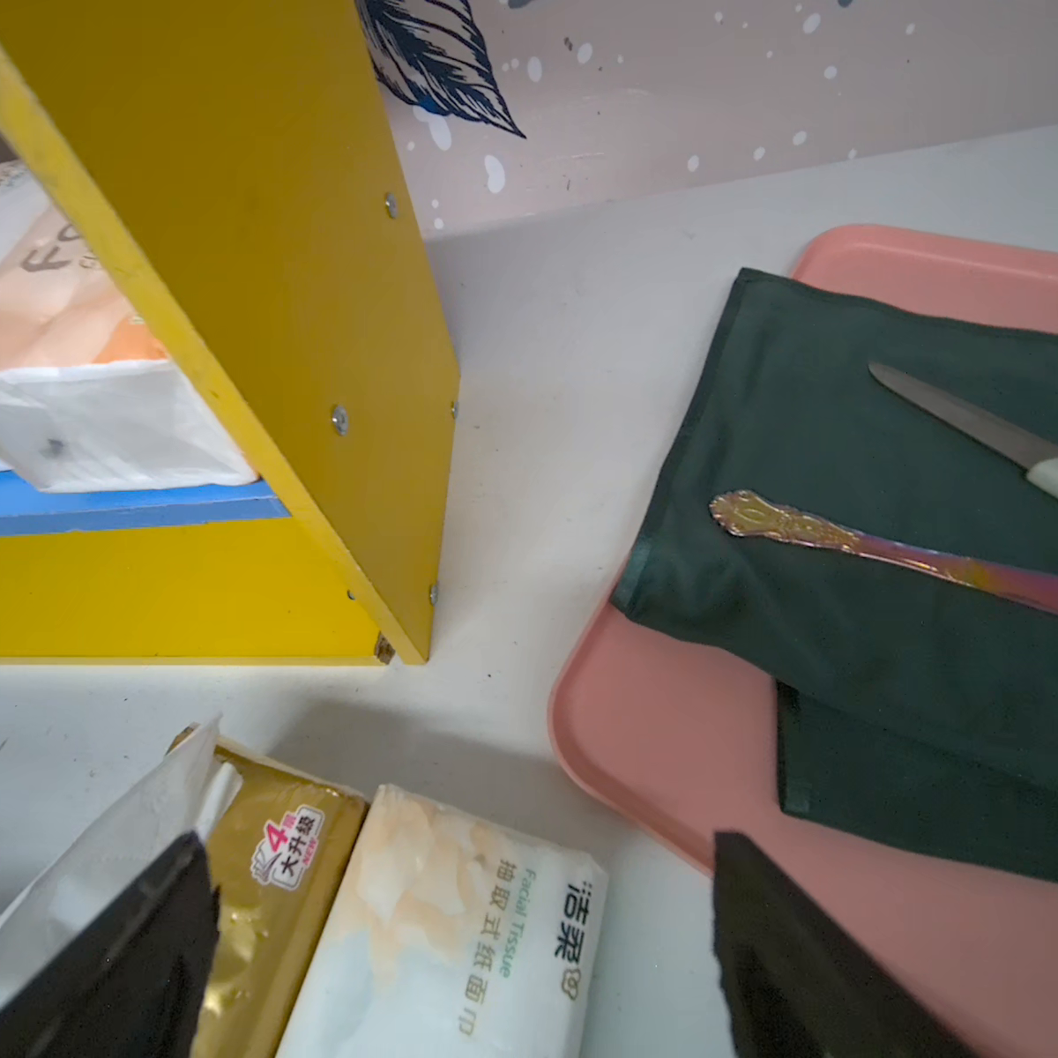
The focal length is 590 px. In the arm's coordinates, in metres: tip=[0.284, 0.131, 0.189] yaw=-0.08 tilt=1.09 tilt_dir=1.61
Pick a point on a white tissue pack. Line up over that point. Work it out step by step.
White tissue pack: at (461, 935)
Spot straight below the gripper: (537, 922)
Gap right in the image: about -0.025 m
Gap up in the image: about -0.003 m
Image right, in the arm's axes = (cos(yaw), sin(yaw)) = (cos(-0.08), sin(-0.08)) = (0.997, -0.080)
Image up, in the arm's axes = (-sin(yaw), cos(yaw)) = (0.080, 0.997)
Move = gap right * image right + gap up * image up = -0.025 * (0.997, -0.080) + (-0.003) * (0.080, 0.997) = (-0.025, -0.001) m
Target = tip + move = (0.284, 0.131) + (-0.025, -0.001) = (0.259, 0.130) m
Distance to move = sqrt((-0.025)^2 + (-0.001)^2) = 0.025 m
Lined up already (within 0.02 m)? 0.025 >= 0.02, so no
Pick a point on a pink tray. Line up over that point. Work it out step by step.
Pink tray: at (1048, 967)
Spot straight below the gripper: (537, 922)
Gap right in the image: about 0.165 m
Gap up in the image: about -0.010 m
Image right, in the arm's axes = (cos(yaw), sin(yaw)) = (cos(-0.08), sin(-0.08)) = (0.997, -0.080)
Image up, in the arm's axes = (-sin(yaw), cos(yaw)) = (0.080, 0.997)
Move = gap right * image right + gap up * image up = 0.165 * (0.997, -0.080) + (-0.010) * (0.080, 0.997) = (0.164, -0.023) m
Target = tip + move = (0.284, 0.131) + (0.164, -0.023) = (0.448, 0.108) m
Distance to move = sqrt(0.164^2 + (-0.023)^2) = 0.166 m
Lined up already (within 0.02 m)? 0.166 >= 0.02, so no
